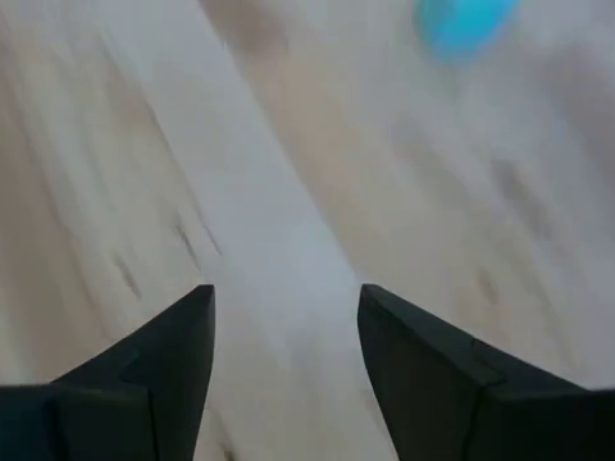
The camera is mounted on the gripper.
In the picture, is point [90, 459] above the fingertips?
No.
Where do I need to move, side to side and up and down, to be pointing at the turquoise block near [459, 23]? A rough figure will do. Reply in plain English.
Move the gripper 0.08 metres to the right and 0.08 metres up.
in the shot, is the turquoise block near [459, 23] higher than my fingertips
Yes.
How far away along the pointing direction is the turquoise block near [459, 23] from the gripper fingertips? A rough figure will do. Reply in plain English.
It's 0.11 metres.
